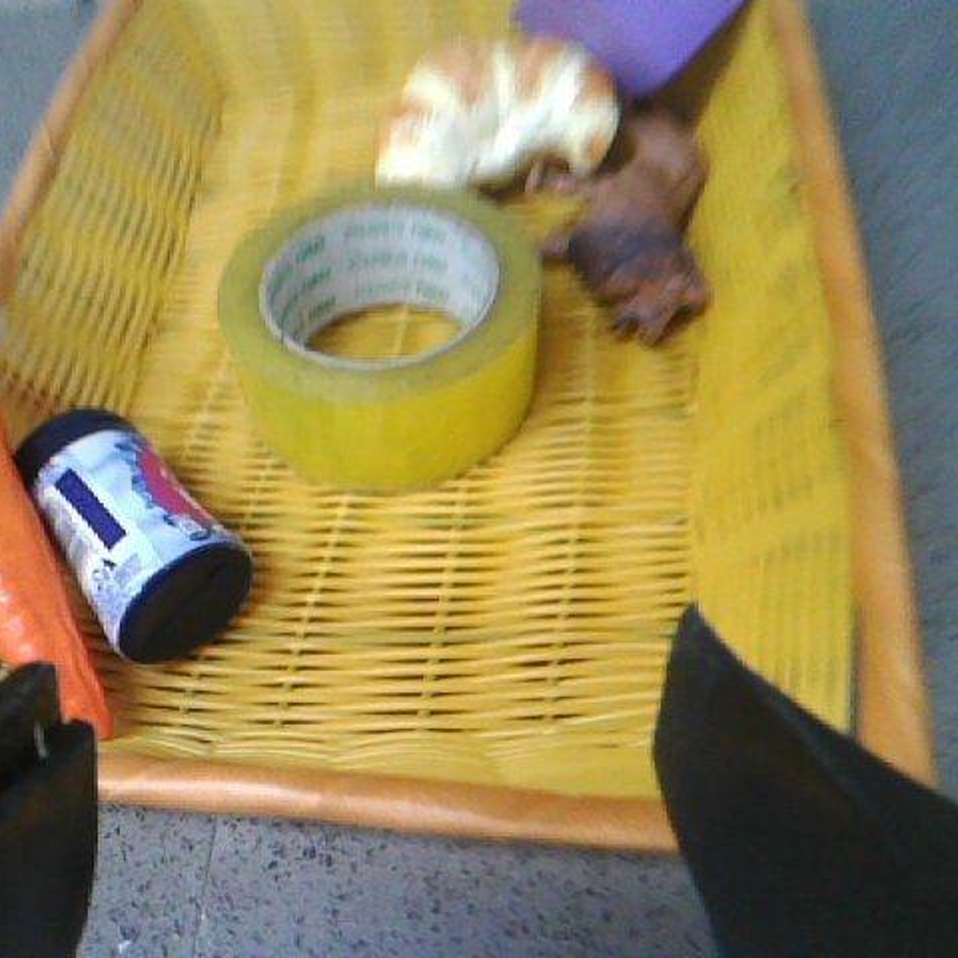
Which direction, left or right, is a sideways-moving arm going if it passes over the tape located at [360, 424] before the dark can located at [164, 573]?
a. right b. left
Answer: b
Suppose I flip the picture like a mirror. Where does the dark can located at [164, 573] land relative to the tape located at [360, 424]: right or left?
a. right b. left
Answer: a
